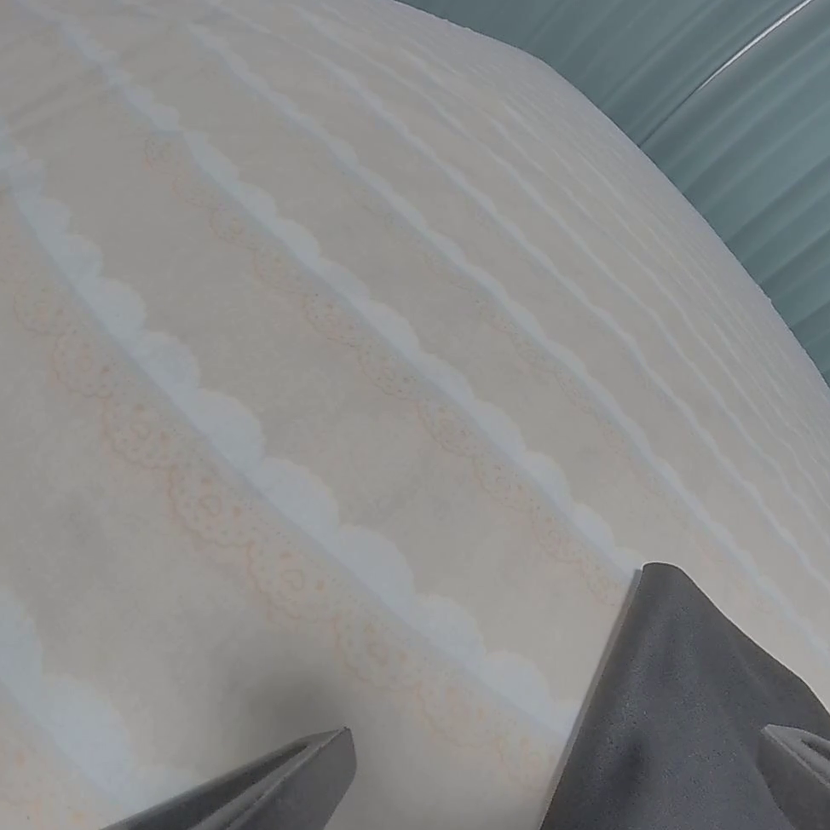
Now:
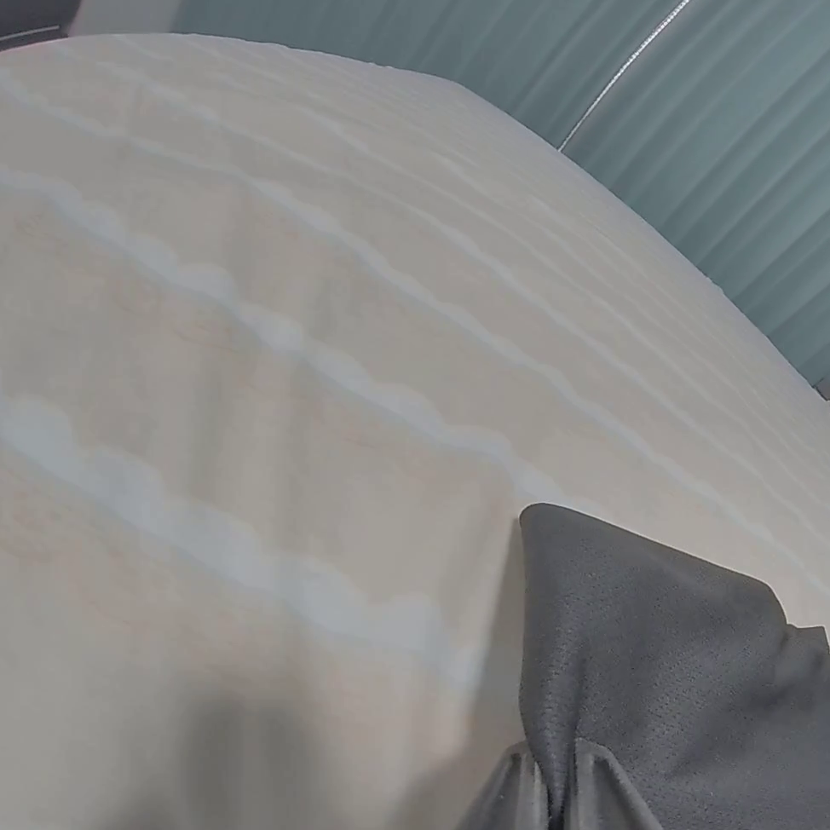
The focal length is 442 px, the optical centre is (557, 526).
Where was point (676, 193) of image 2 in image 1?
[752, 206]
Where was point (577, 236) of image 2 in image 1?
[543, 141]
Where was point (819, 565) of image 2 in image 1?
[691, 467]
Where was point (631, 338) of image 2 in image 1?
[518, 188]
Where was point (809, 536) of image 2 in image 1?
[696, 440]
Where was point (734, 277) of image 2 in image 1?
[799, 304]
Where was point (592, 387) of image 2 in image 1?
[387, 164]
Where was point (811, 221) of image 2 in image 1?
out of view
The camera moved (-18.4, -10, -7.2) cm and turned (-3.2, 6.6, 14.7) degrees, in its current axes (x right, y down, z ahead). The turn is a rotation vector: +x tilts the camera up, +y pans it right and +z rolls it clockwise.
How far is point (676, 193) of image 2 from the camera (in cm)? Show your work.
In image 1: (752, 206)
Lens distortion: too large to triangulate
Estimated depth ≈ 119.1 cm
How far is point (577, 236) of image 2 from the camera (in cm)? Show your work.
In image 1: (543, 141)
Lens distortion: too large to triangulate
Estimated depth ≈ 41.9 cm
